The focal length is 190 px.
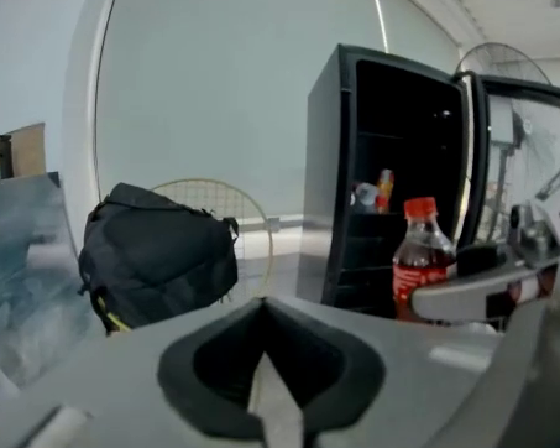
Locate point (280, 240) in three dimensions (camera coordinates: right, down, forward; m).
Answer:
(0.001, 0.090, 1.005)

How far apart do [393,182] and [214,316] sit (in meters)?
0.78

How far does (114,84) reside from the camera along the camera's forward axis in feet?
1.74

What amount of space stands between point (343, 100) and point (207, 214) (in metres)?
0.46

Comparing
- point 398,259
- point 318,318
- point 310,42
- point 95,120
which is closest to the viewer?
point 318,318

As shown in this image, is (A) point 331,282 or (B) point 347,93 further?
(A) point 331,282

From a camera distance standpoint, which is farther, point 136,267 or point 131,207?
point 131,207

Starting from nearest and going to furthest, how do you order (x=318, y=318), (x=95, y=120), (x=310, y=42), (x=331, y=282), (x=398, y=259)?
(x=318, y=318) < (x=398, y=259) < (x=331, y=282) < (x=95, y=120) < (x=310, y=42)

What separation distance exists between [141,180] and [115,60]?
0.63 m

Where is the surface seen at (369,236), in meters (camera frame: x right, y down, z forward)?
(0.353, 0.054, 0.720)

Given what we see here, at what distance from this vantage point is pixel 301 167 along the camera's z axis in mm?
990

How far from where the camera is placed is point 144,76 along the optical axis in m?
0.57

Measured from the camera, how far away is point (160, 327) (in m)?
0.07

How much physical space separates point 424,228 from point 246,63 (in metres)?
1.01

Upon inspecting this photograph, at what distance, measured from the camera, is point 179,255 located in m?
0.39

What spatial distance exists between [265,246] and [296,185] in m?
0.38

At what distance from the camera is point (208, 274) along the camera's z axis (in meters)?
0.44

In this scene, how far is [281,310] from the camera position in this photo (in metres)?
0.09

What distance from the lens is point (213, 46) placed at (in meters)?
0.63

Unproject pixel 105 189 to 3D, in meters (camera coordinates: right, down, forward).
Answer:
(-0.843, -0.152, 0.671)

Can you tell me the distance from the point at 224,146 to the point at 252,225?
0.44 meters

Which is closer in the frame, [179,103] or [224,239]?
[224,239]

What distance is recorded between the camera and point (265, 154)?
90.1 cm
